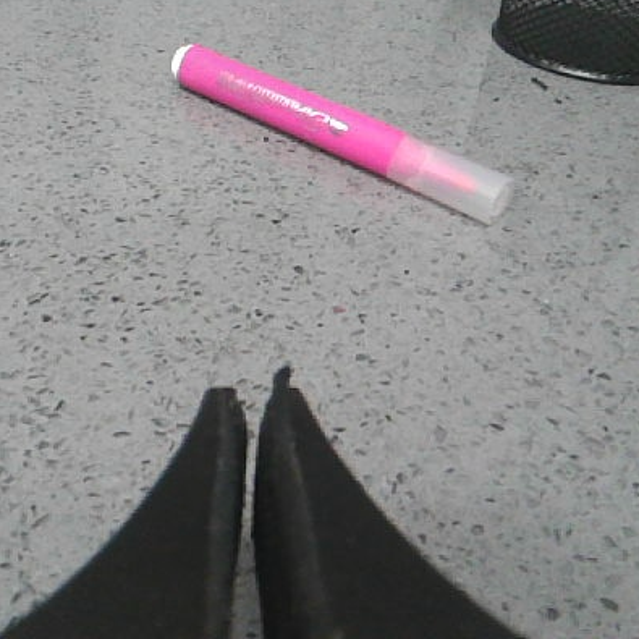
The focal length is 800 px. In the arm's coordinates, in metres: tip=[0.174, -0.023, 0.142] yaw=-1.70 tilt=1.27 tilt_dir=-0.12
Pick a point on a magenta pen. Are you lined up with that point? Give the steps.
Magenta pen: pixel (347, 133)
Where the gripper would land if lowered straight down: (252, 590)
Error right in the picture ≈ 0.031 m
Error up in the picture ≈ 0.149 m
Picture right, in the arm's axes = (cos(yaw), sin(yaw)) = (cos(-1.70), sin(-1.70)) = (-0.129, -0.992)
Picture up, in the arm's axes = (-sin(yaw), cos(yaw)) = (0.992, -0.129)
Move = error right · picture right + error up · picture up = 0.031 · (-0.129, -0.992) + 0.149 · (0.992, -0.129) = (0.144, -0.050) m
Goal = tip + move = (0.174, -0.023) + (0.144, -0.050) = (0.318, -0.073) m
Length of the move = √(0.144² + (-0.050)²) = 0.152 m
Lined up (within 0.02 m)? 0.152 ≥ 0.02, so no
